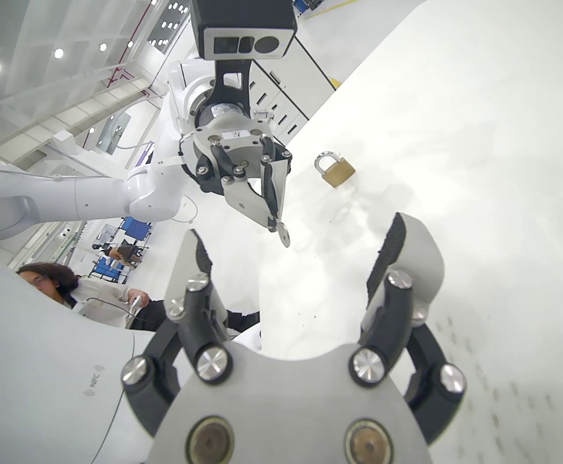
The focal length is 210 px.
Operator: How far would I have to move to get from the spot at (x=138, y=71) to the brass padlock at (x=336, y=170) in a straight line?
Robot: 7.742 metres
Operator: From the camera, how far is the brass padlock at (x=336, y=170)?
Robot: 0.335 metres
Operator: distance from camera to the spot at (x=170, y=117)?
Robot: 0.298 metres
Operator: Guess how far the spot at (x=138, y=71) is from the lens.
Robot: 5.479 metres
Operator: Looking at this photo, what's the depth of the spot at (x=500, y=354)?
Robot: 0.131 metres
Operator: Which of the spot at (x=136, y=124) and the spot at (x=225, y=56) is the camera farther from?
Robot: the spot at (x=136, y=124)
